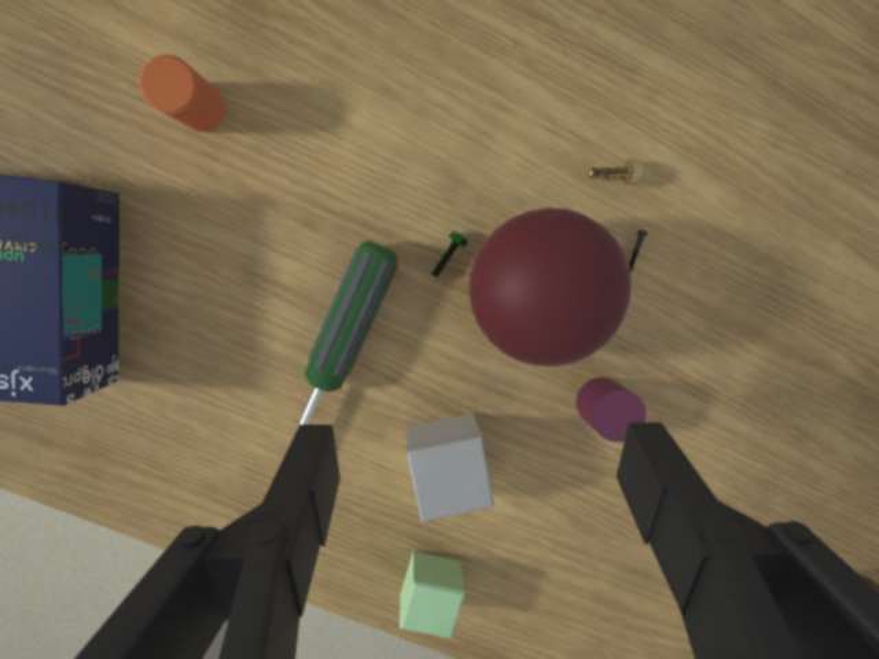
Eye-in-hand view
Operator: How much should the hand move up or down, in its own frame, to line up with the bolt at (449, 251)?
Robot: 1.7 centimeters up
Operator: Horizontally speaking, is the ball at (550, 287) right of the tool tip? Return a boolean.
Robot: true
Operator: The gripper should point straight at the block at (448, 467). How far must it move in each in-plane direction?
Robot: 0.7 centimeters to the left and 6.2 centimeters down
